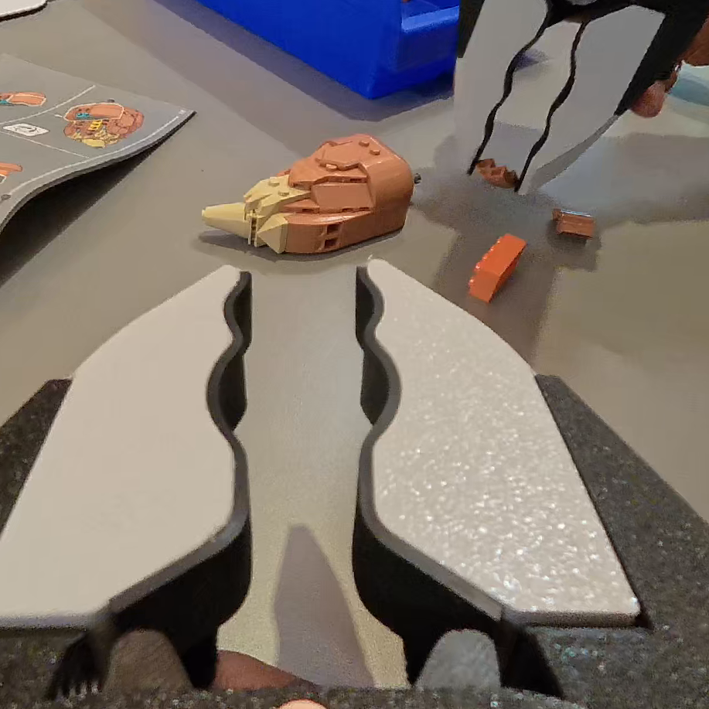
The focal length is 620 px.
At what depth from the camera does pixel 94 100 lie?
0.329 metres

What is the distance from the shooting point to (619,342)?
0.897 ft

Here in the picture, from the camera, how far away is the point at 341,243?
278 millimetres

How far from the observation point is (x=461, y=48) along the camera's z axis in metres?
0.272

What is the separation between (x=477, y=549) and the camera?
7.2 cm

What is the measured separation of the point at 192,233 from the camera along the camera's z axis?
0.892 ft

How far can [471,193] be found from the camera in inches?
13.17
